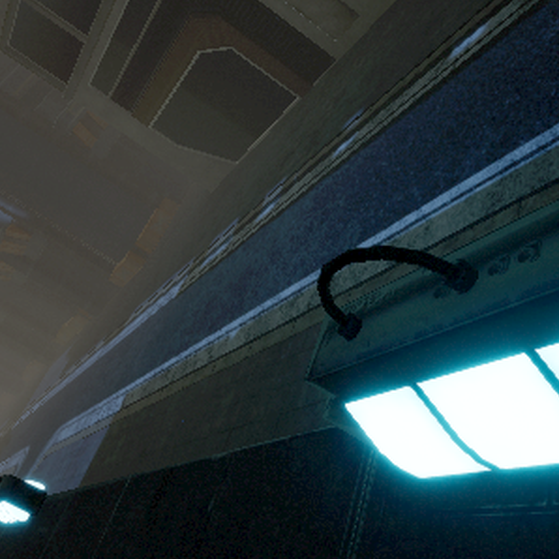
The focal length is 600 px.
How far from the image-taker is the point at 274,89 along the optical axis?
17307 mm

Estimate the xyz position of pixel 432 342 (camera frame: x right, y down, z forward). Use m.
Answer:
(0.27, 0.11, 1.13)

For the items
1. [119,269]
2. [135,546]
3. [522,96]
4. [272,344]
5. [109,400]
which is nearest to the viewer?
[135,546]

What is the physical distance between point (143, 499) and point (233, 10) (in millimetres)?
14874

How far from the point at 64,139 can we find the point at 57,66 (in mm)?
7436

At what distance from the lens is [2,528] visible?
665 cm

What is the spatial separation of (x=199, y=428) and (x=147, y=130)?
1387 centimetres

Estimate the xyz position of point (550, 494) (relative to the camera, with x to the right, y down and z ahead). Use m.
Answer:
(0.52, 0.41, 1.27)

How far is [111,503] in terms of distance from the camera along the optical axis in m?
3.74

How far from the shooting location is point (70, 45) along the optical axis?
1863cm

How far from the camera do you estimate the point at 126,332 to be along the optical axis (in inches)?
816

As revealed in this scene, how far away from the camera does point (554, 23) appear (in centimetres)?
672

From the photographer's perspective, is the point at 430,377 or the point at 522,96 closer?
the point at 430,377

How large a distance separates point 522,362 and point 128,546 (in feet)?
8.55

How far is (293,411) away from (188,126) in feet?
48.3

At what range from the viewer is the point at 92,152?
1067 inches

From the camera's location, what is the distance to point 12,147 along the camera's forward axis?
2568 cm

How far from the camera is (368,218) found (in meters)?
8.24

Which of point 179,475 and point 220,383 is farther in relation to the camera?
point 220,383

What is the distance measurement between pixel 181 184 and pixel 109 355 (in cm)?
1142

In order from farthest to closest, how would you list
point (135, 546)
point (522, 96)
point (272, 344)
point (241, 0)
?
point (241, 0)
point (272, 344)
point (522, 96)
point (135, 546)

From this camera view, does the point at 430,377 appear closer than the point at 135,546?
Yes

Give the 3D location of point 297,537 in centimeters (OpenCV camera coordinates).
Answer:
(4, 76, 192)
